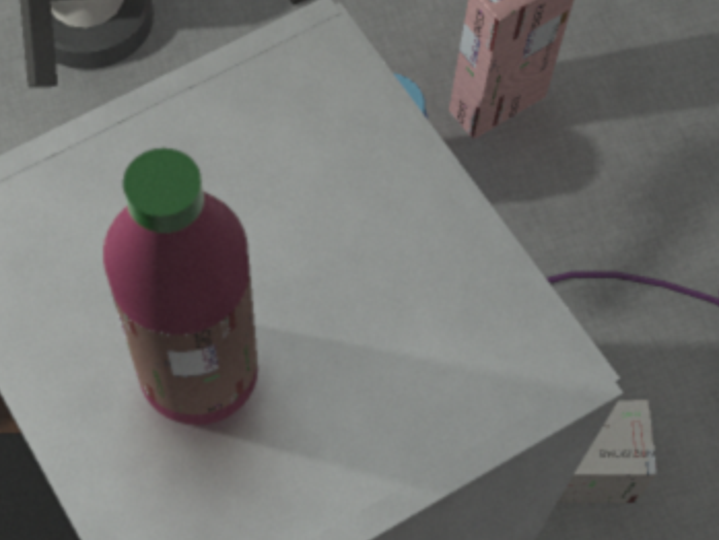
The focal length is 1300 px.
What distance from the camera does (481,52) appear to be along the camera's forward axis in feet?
3.895

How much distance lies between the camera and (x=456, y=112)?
129.2cm

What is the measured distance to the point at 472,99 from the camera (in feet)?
4.095

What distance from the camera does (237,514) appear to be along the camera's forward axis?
2.037ft

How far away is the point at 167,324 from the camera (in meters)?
0.537

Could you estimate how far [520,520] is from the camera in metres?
0.801

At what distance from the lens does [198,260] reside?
0.518 m

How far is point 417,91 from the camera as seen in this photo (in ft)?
3.803

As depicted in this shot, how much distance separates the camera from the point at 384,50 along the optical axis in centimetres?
133.6
